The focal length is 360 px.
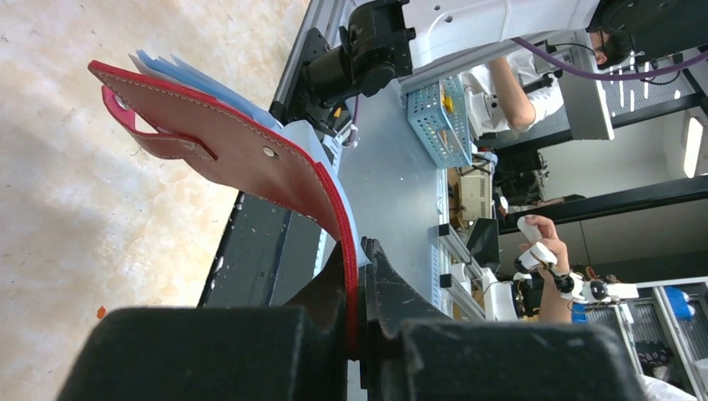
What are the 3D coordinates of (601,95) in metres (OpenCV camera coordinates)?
(0.574, -0.249, 0.849)

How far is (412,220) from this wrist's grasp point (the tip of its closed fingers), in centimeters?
56.2

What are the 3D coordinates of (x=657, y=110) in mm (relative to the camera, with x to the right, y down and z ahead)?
(3165, -956, 3791)

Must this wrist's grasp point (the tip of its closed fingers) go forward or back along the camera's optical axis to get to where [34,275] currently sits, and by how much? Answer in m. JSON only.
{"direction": "forward", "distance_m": 0.048}

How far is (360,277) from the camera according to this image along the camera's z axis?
10.0 cm

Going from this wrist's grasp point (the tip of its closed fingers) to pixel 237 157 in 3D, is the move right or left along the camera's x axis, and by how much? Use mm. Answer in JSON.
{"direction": "left", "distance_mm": 47}

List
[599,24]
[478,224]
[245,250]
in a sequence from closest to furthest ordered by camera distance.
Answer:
1. [245,250]
2. [599,24]
3. [478,224]

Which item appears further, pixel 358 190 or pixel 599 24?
pixel 358 190

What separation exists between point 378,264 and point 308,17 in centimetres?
51.8

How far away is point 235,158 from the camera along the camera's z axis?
0.462 feet

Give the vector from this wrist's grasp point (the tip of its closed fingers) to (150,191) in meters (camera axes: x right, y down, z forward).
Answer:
(-0.155, -0.026, 0.116)

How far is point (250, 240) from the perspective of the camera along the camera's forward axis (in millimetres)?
337

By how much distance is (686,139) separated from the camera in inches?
146.07

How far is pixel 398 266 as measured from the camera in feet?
0.38

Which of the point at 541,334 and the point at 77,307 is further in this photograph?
the point at 77,307

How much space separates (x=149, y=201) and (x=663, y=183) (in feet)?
15.32

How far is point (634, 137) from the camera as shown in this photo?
3.90m

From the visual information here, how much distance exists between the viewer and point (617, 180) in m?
3.92

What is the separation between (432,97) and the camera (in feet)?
2.62

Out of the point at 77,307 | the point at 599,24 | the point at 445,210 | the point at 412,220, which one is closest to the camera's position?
the point at 77,307

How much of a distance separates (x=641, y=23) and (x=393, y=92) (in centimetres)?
46.0

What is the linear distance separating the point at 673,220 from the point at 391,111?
13.923 ft

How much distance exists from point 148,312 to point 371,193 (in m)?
0.55

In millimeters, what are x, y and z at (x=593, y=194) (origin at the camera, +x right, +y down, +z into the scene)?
(2612, -71, 4006)

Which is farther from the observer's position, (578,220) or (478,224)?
(578,220)

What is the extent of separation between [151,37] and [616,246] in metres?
4.68

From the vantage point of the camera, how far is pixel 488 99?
1331mm
